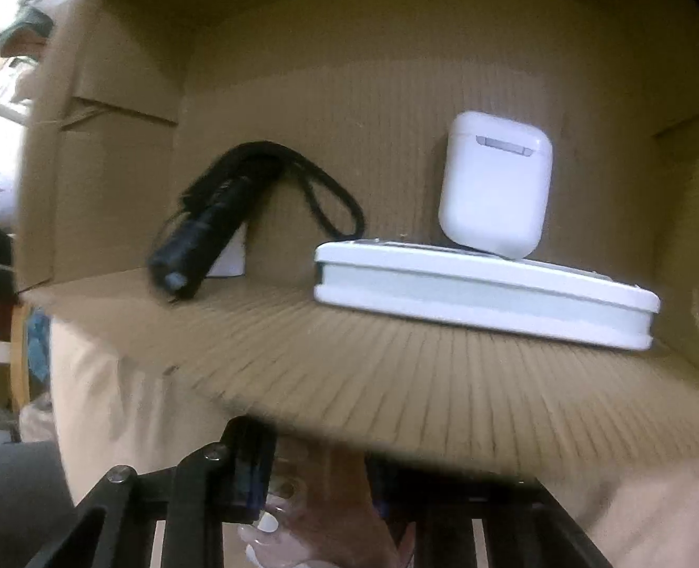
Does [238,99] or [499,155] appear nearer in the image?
[499,155]

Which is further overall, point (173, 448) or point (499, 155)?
point (173, 448)

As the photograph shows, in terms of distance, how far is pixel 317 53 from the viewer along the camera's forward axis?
14.3 cm

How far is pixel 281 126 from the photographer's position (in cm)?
15.4

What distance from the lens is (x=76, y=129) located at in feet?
0.353

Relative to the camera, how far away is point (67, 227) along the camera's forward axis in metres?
0.115

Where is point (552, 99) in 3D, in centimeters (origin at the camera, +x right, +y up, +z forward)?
(9.6, 8.7, 11.0)

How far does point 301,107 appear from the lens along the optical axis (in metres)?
0.150

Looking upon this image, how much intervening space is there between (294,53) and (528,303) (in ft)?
0.557

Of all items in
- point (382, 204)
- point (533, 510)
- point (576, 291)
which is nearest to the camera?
point (533, 510)

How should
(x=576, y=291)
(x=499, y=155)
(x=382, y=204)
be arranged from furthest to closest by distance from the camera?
1. (x=382, y=204)
2. (x=499, y=155)
3. (x=576, y=291)

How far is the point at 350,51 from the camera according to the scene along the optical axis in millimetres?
138

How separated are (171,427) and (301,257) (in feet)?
0.401

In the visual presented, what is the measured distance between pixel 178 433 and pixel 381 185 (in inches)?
6.68

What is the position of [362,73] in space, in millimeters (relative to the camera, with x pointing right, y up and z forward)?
(9, 106, 138)

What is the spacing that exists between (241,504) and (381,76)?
176 mm

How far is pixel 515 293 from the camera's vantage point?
95 millimetres

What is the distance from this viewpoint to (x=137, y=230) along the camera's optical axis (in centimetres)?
16.1

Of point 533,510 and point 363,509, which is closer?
point 533,510

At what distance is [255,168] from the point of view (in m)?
0.137

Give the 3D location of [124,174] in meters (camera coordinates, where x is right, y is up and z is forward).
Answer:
(-0.127, 0.067, 0.145)

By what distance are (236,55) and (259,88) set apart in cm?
3.8

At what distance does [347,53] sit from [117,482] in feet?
0.653
